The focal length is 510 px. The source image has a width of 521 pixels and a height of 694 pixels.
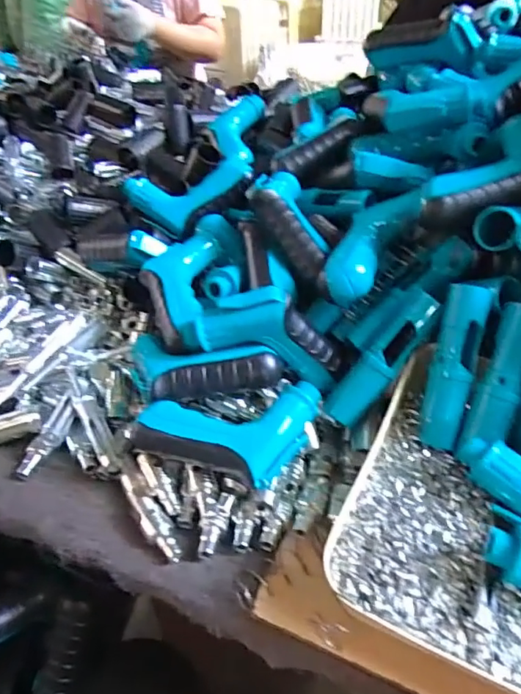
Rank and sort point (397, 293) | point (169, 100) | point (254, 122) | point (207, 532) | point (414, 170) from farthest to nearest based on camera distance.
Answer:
point (169, 100), point (254, 122), point (414, 170), point (397, 293), point (207, 532)

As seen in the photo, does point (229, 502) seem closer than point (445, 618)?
No

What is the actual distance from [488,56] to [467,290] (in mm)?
305

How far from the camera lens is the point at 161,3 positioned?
1.528 m

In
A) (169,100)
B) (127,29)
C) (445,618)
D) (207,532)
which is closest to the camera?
(445,618)

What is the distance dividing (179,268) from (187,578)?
0.265 m

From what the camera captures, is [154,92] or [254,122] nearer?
[254,122]

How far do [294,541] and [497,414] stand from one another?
172 mm

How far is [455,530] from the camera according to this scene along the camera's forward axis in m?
0.329

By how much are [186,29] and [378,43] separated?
1135mm

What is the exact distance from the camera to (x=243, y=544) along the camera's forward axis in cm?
37.2

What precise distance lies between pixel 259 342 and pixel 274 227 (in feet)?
0.371

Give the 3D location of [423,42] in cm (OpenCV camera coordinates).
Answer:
(17.5, -32.8, 55.2)

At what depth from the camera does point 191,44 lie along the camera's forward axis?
150.9cm

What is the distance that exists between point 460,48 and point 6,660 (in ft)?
2.578

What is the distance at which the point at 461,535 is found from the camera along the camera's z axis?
0.325 m

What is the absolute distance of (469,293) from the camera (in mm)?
370

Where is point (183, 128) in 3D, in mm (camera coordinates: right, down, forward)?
(-106, -304, 712)

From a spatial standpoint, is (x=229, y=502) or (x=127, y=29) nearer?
(x=229, y=502)

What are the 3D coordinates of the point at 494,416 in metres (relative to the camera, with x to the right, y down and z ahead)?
(0.166, 0.049, 0.363)

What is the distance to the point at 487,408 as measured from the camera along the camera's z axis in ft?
1.200

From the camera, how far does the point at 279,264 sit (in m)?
0.464

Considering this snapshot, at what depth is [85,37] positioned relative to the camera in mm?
1505
